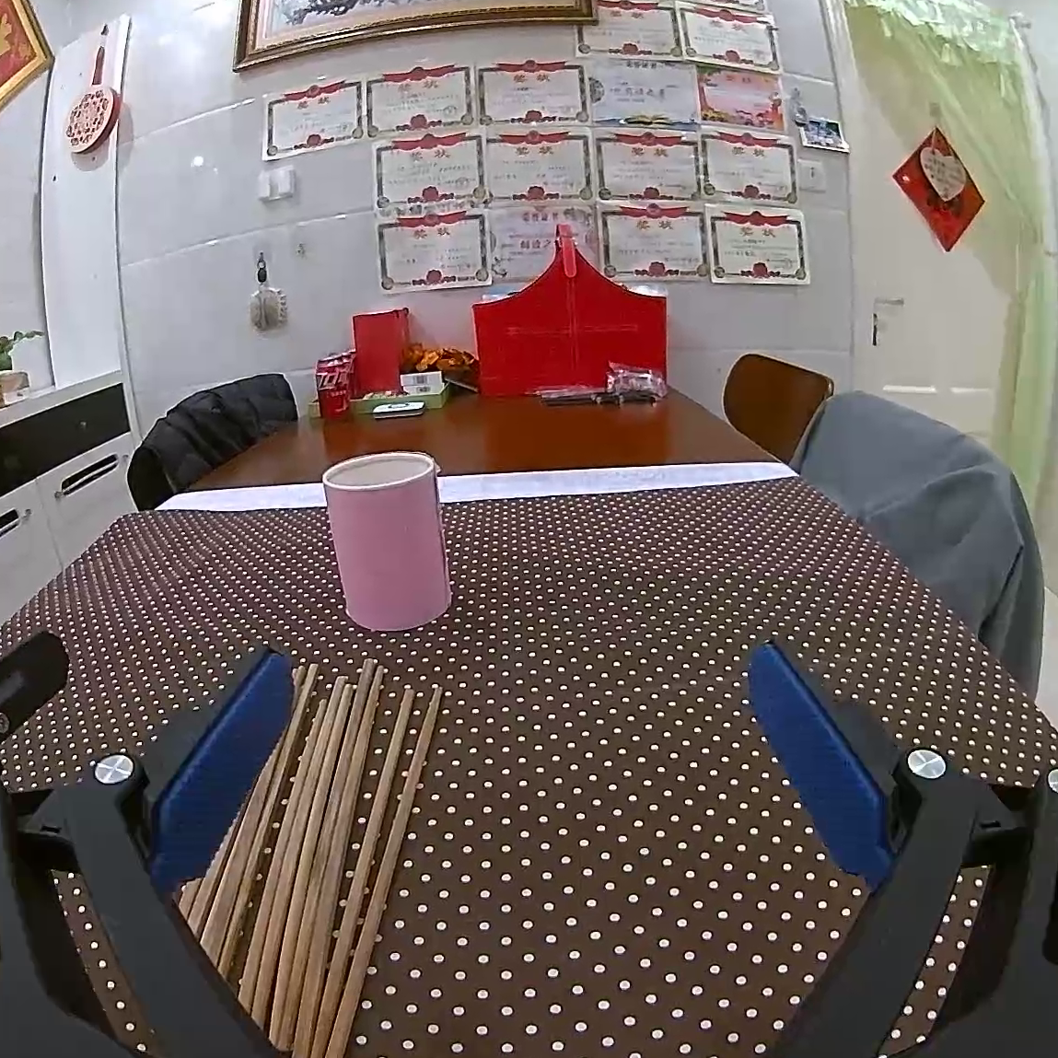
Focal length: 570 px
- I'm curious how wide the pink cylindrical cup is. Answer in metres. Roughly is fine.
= 0.08
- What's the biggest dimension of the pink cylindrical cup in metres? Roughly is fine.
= 0.13
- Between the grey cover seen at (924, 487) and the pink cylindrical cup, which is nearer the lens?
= pink cylindrical cup
